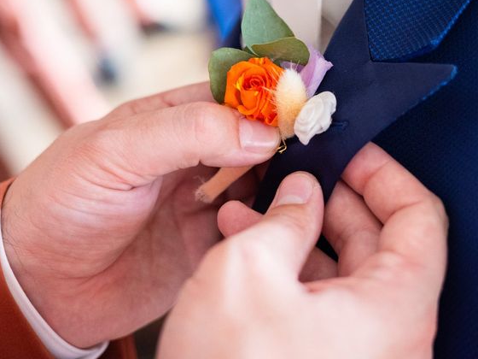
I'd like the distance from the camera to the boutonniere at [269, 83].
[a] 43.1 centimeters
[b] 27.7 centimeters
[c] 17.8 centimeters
b
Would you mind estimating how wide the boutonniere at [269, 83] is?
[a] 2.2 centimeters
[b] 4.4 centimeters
b
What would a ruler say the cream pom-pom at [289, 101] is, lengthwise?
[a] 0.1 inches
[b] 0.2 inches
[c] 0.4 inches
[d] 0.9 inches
d
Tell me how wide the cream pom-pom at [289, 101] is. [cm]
1.1 centimeters
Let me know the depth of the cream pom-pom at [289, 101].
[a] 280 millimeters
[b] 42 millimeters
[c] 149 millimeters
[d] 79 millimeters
a
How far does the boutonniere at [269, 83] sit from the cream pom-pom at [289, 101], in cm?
1.0 centimeters
